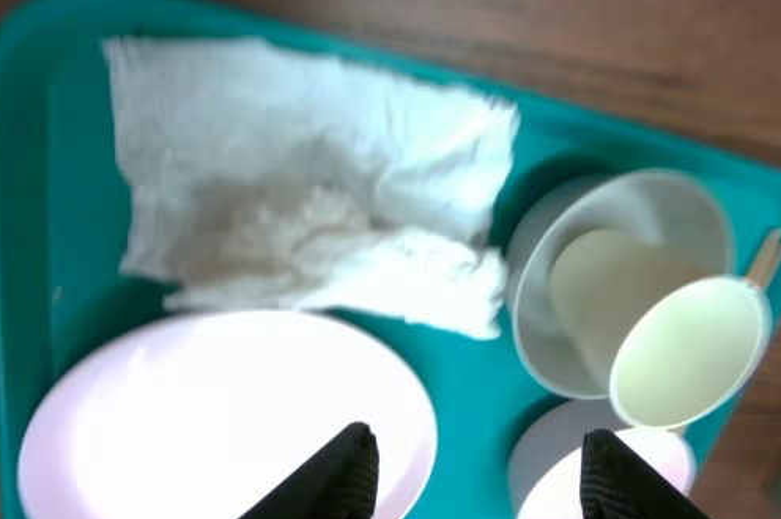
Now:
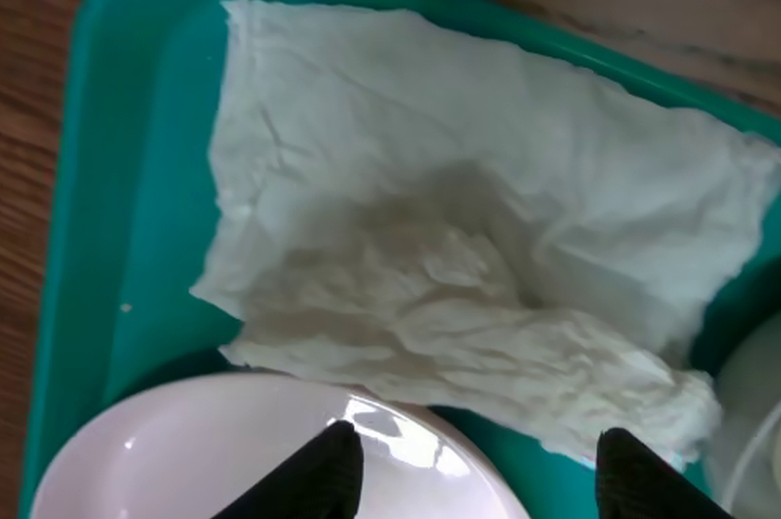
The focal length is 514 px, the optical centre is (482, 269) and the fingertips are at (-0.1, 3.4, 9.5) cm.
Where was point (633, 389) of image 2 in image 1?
[455, 268]
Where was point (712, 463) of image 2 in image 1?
[509, 303]
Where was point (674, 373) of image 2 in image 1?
[479, 252]
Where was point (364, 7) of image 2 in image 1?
[217, 36]
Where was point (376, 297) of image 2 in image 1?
[275, 242]
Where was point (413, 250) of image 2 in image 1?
[294, 205]
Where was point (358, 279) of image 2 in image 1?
[260, 231]
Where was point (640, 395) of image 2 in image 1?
[459, 271]
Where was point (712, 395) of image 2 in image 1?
[502, 260]
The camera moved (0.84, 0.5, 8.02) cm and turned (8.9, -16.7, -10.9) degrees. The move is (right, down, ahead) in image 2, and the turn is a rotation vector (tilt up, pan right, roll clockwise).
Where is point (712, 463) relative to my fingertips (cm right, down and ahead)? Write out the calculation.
Match in image 1: (509, 303)
Lens distortion: small
Corrected for the turn = (509, 303) rotated by (-8.9, 16.7, 10.9) degrees = (652, 409)
Parallax in x = 652 − 712 = -60 px
Pixels from centre = 652 − 482 = 170 px
Depth = (focal length × move right − pixels from centre × move ahead) ÷ parallax = (514 × 0.84 − 170 × 8.02) ÷ (-60) = (431.76 − 1363.4) ÷ (-60) = -931.64 ÷ (-60) = 15.5 cm
Right of the camera = (x − centre x) × depth ÷ focal length = (712 − 482) × 15.5 ÷ 514 = 6.9 cm
Down from the camera = (y − centre y) × depth ÷ focal length = (463 − 269) × 15.5 ÷ 514 = 5.9 cm
Offset = (right, down, depth) − fingertips = (6.9, 5.9, 15.5) − (-0.1, 3.4, 9.5) = (7.0, 2.5, 6.0) cm
If I closed now, would that point be between the fingertips? no
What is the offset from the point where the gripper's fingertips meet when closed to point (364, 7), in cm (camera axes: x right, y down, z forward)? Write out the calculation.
Match in image 1: (217, 36)
Lens distortion: small
Corrected for the turn = (217, 36) rotated by (-8.9, 16.7, 10.9) degrees = (428, 116)
Parallax in y = 116 − 7 = 109 px
Pixels from centre = 116 − 269 = -153 px
Depth = (focal length × move down − pixels from centre × move ahead) ÷ parallax = (514 × 0.5 − (-153) × 8.02) ÷ 109 = (257 − (-1227.06)) ÷ 109 = 1484.06 ÷ 109 = 13.6 cm
Right of the camera = (x − centre x) × depth ÷ focal length = (364 − 482) × 13.6 ÷ 514 = -3.1 cm
Down from the camera = (y − centre y) × depth ÷ focal length = (7 − 269) × 13.6 ÷ 514 = -6.9 cm
Offset = (right, down, depth) − fingertips = (-3.1, -6.9, 13.6) − (-0.1, 3.4, 9.5) = (-3.0, -10.3, 4.1) cm
If I closed now, would that point be between the fingertips? no
